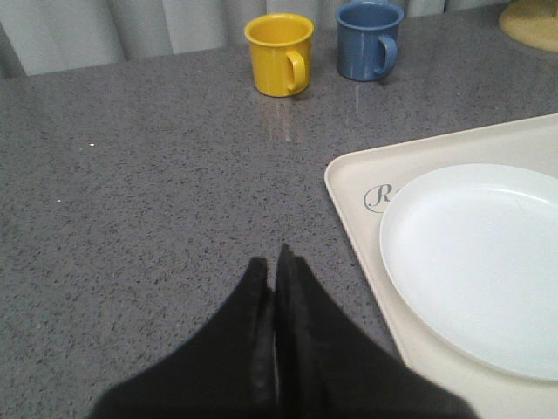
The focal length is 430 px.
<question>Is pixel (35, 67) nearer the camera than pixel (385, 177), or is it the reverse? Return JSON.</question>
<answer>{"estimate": "pixel (385, 177)"}</answer>
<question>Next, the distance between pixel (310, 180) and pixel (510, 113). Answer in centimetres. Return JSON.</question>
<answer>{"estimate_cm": 23.7}</answer>
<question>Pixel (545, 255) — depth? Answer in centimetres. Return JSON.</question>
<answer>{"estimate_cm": 32.1}</answer>
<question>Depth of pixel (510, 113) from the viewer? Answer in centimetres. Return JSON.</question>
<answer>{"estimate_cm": 46.1}</answer>
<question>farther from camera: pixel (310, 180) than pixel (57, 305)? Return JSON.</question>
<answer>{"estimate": true}</answer>
